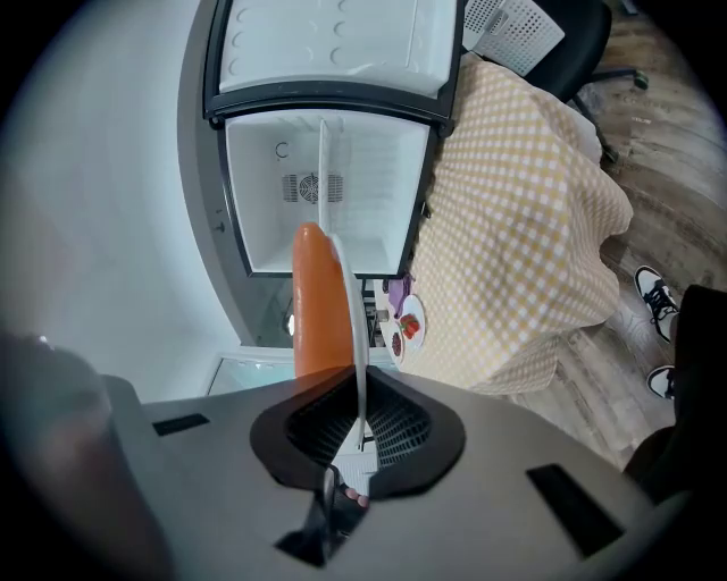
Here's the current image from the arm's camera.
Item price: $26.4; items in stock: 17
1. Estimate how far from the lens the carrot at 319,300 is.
Looks like 4.3 inches.
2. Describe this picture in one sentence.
A gripper holds a white plate-like item and an orange object in front of an open, empty white compartment, with a cloth-covered table and a person's shoes to the right.
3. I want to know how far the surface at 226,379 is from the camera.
57.3 inches, roughly.
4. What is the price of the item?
$26.4
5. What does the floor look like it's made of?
Wood or wood-look planks
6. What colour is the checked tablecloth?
Yellow and white
